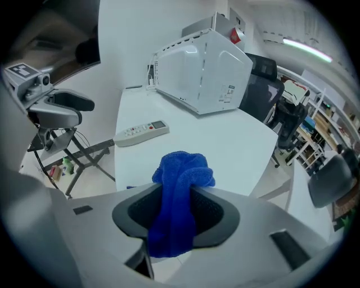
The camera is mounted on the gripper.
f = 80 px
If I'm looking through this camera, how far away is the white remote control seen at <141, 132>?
17.6 cm
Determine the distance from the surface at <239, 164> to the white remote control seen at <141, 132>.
22.7 cm
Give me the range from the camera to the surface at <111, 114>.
85.8 cm
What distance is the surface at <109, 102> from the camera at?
77.3 cm
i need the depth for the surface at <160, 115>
28.7 cm
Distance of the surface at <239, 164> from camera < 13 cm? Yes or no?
No
